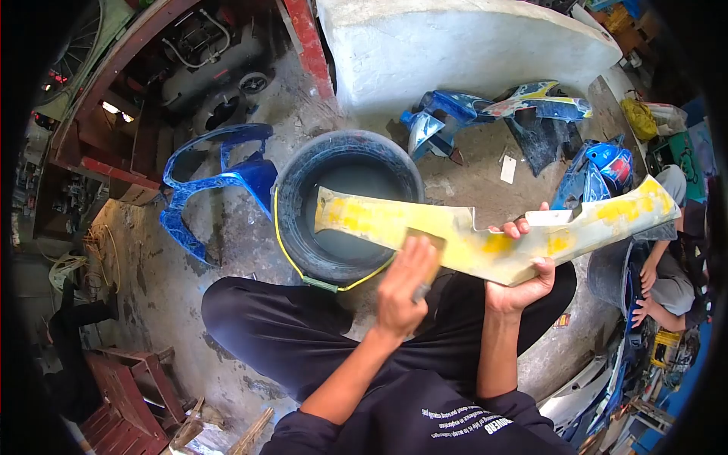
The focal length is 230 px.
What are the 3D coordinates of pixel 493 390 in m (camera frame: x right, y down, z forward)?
(0.221, 0.275, 0.300)

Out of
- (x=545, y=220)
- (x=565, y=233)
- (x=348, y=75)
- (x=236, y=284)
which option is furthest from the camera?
(x=348, y=75)

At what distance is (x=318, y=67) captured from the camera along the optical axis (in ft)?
1.734

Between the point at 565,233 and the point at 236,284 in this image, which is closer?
the point at 565,233

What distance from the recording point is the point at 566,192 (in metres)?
0.648

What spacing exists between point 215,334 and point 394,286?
288 millimetres

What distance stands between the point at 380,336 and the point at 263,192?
0.426 meters

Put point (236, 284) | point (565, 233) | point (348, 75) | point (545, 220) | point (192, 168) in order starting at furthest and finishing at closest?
1. point (192, 168)
2. point (348, 75)
3. point (236, 284)
4. point (545, 220)
5. point (565, 233)

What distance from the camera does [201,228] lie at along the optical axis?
2.469 feet

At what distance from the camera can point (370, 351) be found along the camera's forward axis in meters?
0.333

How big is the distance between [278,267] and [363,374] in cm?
51.1

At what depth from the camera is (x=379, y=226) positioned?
0.400m

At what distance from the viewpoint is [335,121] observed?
728 mm

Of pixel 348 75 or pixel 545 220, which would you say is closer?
pixel 545 220

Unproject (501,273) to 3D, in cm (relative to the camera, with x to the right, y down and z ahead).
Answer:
(17.9, 5.2, 27.3)

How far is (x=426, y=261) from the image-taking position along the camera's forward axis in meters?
0.331

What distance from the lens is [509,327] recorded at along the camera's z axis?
270 mm

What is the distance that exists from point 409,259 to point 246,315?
258 millimetres

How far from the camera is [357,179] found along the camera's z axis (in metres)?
0.605

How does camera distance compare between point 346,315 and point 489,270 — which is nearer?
point 489,270

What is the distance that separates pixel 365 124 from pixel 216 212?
634 mm

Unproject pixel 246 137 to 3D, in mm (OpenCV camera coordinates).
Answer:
(-334, -268, 537)

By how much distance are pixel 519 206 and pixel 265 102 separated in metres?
1.039
